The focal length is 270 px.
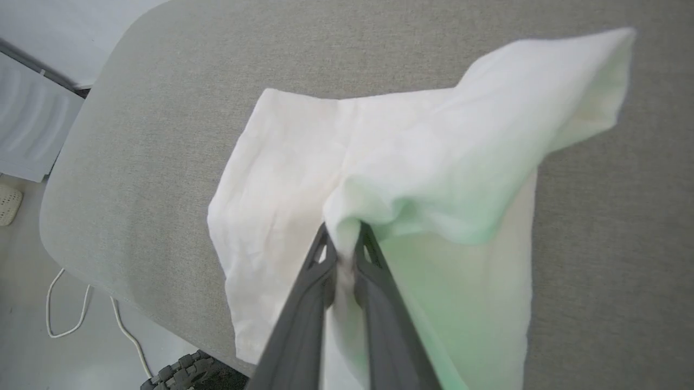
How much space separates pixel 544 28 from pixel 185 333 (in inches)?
14.08

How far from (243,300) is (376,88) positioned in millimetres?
185

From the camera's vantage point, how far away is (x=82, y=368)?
0.731 meters

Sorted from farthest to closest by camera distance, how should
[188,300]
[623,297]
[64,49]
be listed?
[64,49], [188,300], [623,297]

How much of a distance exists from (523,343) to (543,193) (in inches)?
3.31

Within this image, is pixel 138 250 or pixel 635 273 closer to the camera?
pixel 635 273

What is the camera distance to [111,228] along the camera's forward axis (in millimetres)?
281

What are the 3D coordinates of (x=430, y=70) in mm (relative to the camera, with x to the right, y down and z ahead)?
(64, -91, 198)

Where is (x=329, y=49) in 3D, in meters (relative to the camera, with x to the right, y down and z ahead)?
(-0.014, -0.130, 0.240)

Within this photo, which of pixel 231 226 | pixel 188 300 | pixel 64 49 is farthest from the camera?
pixel 64 49

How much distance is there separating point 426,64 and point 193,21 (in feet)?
1.113

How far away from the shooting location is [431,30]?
0.210 meters

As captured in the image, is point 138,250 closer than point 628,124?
No

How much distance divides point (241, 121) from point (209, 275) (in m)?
0.138

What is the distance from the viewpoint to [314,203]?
173 mm

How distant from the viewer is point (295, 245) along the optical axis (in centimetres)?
17.2

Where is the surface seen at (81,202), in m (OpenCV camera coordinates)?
(-0.321, 0.011, 0.315)

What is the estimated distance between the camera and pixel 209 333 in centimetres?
20.7

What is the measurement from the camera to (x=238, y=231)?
0.606 ft

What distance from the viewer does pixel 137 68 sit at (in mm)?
361

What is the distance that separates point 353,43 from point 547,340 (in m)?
0.251

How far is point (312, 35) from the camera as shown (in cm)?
25.3
